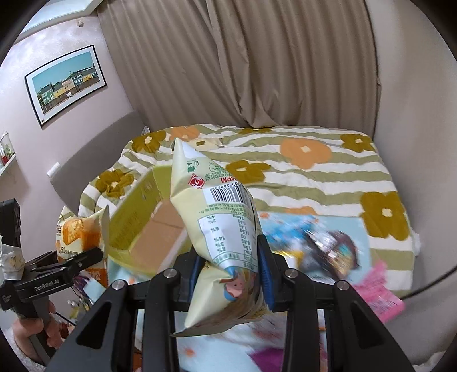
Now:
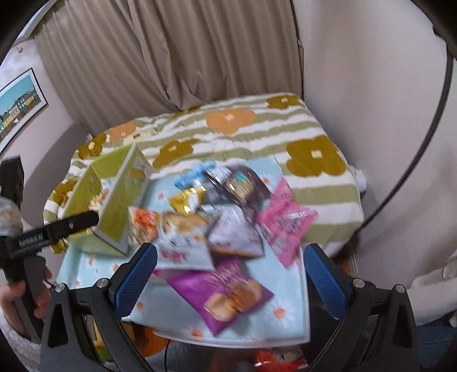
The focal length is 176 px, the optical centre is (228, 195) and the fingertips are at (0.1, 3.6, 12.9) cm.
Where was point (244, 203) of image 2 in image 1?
[342, 280]
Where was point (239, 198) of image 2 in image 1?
[339, 274]
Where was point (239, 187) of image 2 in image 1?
[342, 261]
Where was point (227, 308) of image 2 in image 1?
out of view
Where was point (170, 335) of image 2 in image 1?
out of view
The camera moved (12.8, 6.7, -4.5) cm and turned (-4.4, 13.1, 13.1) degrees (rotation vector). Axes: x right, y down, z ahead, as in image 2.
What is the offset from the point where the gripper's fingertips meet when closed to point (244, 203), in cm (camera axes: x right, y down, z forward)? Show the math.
Same point in image 1: (342, 280)
Lens distortion: too large to triangulate
Estimated depth ~ 31.2 cm
Right of the camera = (x - centre x) * depth / focal length = (244 - 228) * 31.2 / 176 = 2.8 cm
Down from the camera = (y - centre y) * depth / focal length = (203 - 195) * 31.2 / 176 = 1.4 cm
From the fingertips = (right, down, depth) - fingertips = (2.8, 1.4, 31.2) - (0.1, 3.6, 12.9) = (2.7, -2.2, 18.3) cm
If I closed now, would that point be between the fingertips? no
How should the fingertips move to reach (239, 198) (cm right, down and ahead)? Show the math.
Same point in image 1: (339, 274)
Lens distortion: too large to triangulate
Estimated depth ~ 31.5 cm
Right of the camera = (x - centre x) * depth / focal length = (239 - 228) * 31.5 / 176 = 2.0 cm
Down from the camera = (y - centre y) * depth / focal length = (198 - 195) * 31.5 / 176 = 0.5 cm
From the fingertips = (right, down, depth) - fingertips = (2.0, 0.5, 31.5) - (0.1, 3.6, 12.9) = (1.9, -3.1, 18.6) cm
If I closed now, would that point be between the fingertips? no
